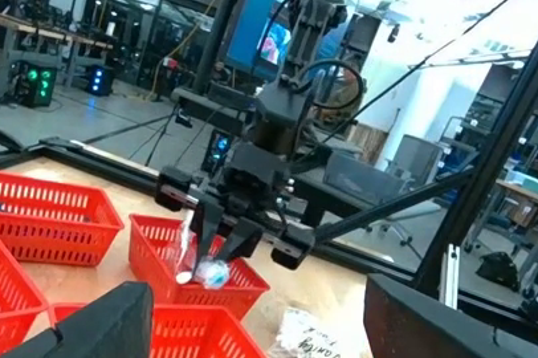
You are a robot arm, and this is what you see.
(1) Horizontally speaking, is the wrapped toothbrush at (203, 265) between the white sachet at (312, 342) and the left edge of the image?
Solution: yes
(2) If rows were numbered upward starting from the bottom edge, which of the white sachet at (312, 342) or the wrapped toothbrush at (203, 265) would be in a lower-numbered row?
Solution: the white sachet
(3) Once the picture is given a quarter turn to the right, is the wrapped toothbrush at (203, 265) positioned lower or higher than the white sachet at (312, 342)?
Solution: higher
